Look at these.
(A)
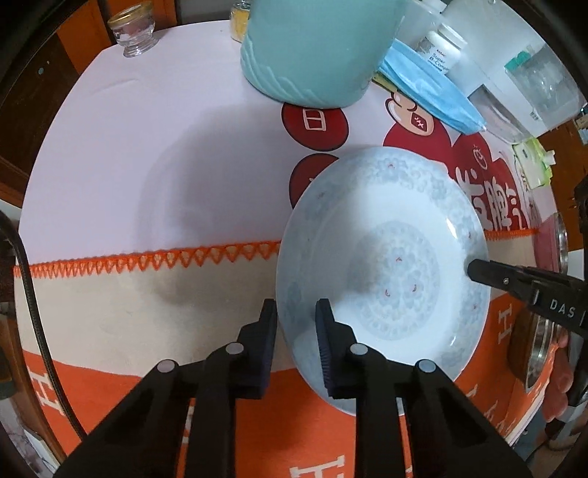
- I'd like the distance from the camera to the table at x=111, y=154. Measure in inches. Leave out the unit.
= 4.6
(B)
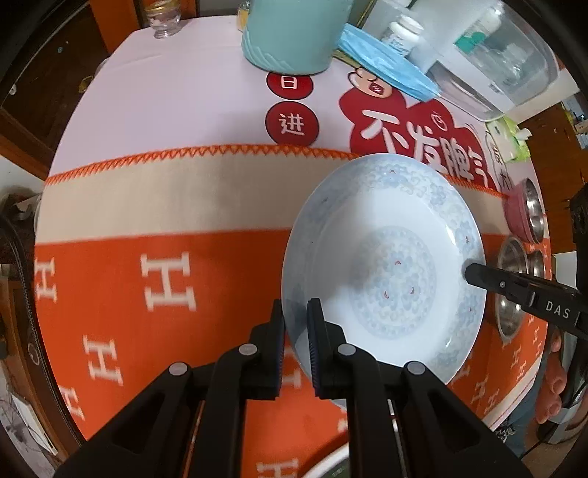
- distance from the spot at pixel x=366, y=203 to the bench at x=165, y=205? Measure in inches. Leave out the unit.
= 6.1
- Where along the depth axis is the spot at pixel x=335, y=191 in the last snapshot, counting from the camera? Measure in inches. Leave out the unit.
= 4.9
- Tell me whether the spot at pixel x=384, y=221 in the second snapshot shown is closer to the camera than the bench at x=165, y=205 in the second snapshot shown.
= Yes.
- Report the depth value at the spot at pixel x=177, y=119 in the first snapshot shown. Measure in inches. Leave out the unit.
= 5.1
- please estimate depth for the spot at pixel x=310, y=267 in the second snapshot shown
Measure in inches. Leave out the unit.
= 4.9
